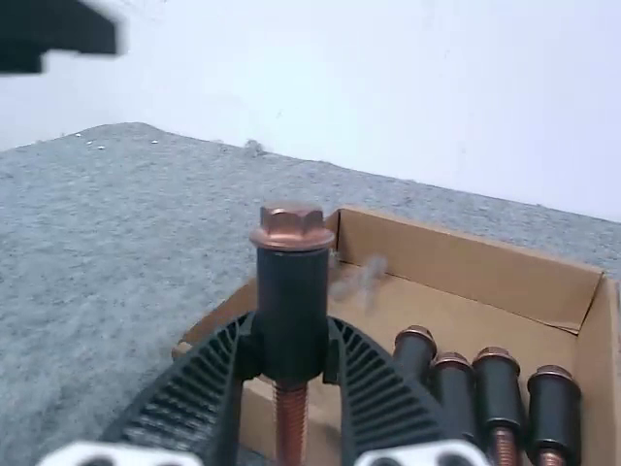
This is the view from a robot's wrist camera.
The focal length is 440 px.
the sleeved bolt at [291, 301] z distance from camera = 4.2 in
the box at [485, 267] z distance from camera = 10.6 in
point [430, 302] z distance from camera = 10.9 in
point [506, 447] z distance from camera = 6.7 in
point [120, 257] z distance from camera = 12.5 in
